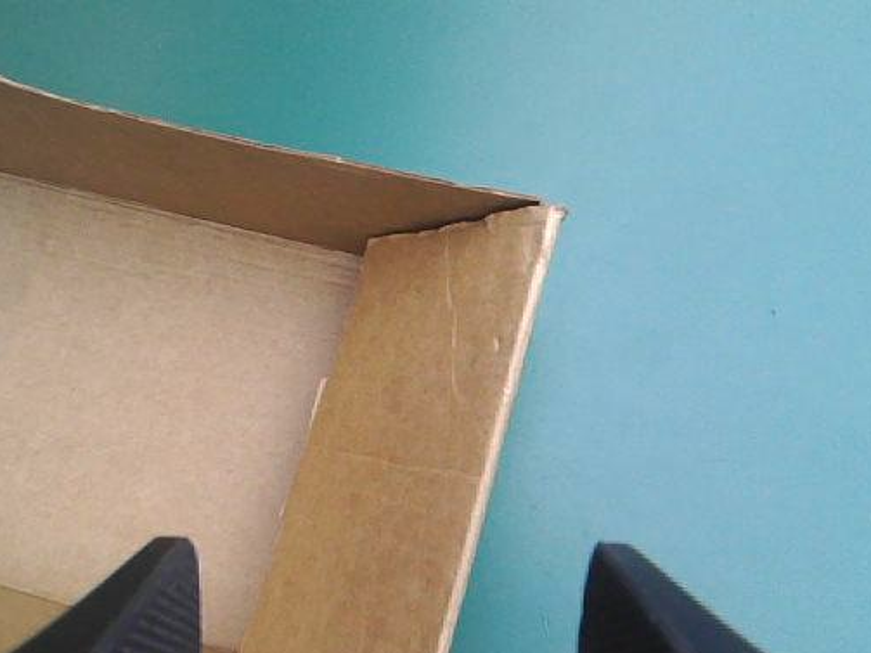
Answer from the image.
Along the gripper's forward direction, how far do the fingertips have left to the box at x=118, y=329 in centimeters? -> 25.9 cm
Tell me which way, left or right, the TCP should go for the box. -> Left
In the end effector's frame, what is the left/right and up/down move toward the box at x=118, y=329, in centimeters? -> 11.8 cm left; 4.2 cm down
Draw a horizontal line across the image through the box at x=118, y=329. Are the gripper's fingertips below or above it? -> Below
